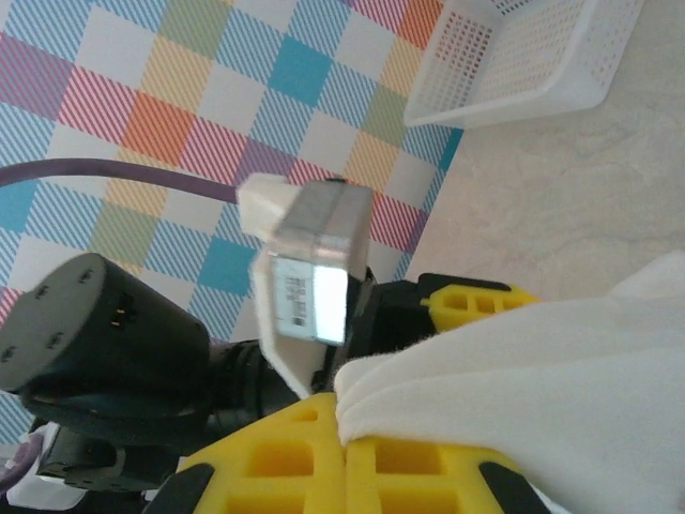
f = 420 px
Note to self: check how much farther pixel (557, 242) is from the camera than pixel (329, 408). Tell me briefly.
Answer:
Subtracting the depth of pixel (329, 408) from that of pixel (557, 242) gives 39.9 centimeters.
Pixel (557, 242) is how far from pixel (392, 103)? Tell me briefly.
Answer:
The actual distance between pixel (392, 103) and pixel (557, 242) is close to 40.1 centimeters.
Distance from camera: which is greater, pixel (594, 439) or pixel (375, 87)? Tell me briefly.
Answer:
Of pixel (594, 439) and pixel (375, 87), the one sitting further away is pixel (375, 87).
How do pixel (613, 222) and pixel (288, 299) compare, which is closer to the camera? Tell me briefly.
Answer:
Of pixel (288, 299) and pixel (613, 222), the one nearer the lens is pixel (288, 299).
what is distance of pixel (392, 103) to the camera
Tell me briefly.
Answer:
Seen from the camera, pixel (392, 103) lies at a depth of 74.6 centimeters.
